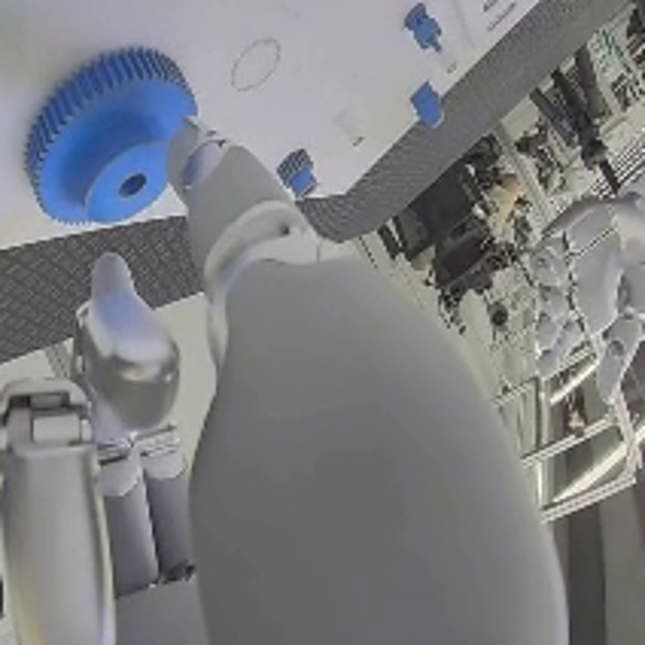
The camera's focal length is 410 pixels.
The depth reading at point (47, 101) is 0.094 m.
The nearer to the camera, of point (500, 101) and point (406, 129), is point (406, 129).
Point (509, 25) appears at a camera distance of 0.282 m.
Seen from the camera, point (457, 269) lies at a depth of 2.021 m.
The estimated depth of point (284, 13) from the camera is 0.136 m.
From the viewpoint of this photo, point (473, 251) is 1.974 m away.
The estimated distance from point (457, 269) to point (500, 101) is 1.563 m.
